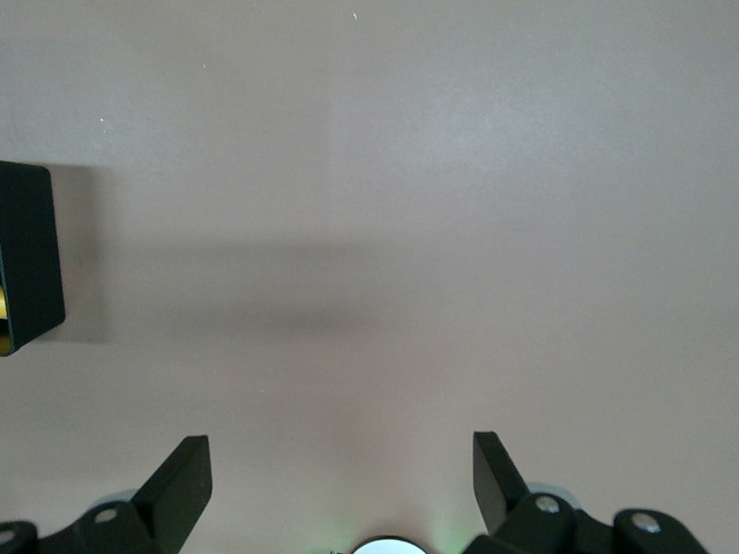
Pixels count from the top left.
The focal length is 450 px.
Operator: which is nearer, the box at pixel column 25, row 260 or the spot at column 126, row 397
Robot: The box at pixel column 25, row 260.
Operator: In terms of distance to the camera, which is greater: the spot at column 143, row 70 or the spot at column 386, row 472?
Robot: The spot at column 386, row 472.
Operator: Estimate the distance between the camera and the spot at column 644, row 287. Give it in centimeters.
Robot: About 58.2cm.
Operator: What is the depth value of the spot at column 47, row 195, in centimeters?
Robot: About 59.3cm.
Operator: In the actual world, the spot at column 47, row 195 is how far from the box at pixel column 25, row 260, in centimeters?
Robot: About 9.7cm.
Operator: Distance of the spot at column 407, row 421 relative to the spot at column 644, row 287, in centimeters?
Robot: About 37.1cm.
